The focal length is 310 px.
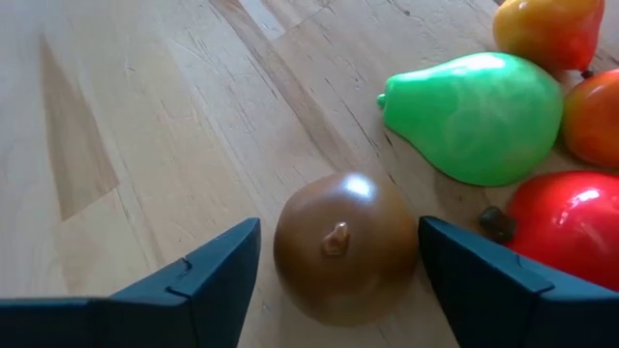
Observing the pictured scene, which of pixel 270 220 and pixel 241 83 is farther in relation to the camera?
pixel 241 83

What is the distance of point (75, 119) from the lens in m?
0.157

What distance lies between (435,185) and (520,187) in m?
0.027

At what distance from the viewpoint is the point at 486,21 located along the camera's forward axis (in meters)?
0.129

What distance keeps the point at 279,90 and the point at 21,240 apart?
13.7cm

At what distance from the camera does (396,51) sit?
5.24 inches

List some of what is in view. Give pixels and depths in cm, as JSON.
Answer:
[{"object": "brown fruit", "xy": [345, 245], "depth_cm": 8.7}]

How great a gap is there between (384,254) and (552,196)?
0.172 feet

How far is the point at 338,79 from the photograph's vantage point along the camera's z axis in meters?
0.135

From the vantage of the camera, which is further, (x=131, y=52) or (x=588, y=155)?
(x=131, y=52)

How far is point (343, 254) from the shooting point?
87 millimetres

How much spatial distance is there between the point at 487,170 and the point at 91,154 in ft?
0.561

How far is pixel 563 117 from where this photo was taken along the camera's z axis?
0.102m

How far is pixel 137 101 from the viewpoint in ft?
0.501

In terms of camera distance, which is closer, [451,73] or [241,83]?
[451,73]

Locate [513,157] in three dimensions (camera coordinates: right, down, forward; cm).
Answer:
(6.2, -0.5, 9.8)

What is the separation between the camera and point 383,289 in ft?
0.292

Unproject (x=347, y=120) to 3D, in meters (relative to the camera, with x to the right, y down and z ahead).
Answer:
(0.013, -0.022, 0.128)
